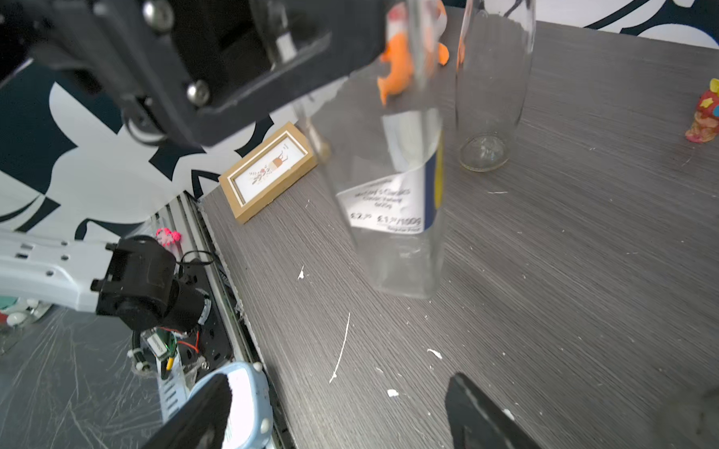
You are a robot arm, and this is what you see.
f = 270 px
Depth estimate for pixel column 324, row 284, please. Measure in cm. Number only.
37.3
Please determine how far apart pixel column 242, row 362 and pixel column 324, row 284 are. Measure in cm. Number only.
13.3
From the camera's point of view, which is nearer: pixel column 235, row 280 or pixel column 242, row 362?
pixel column 242, row 362
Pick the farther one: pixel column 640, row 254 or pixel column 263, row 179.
pixel column 263, row 179
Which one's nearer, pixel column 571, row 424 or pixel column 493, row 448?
pixel column 493, row 448
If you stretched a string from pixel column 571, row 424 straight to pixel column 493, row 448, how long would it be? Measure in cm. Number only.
24.6
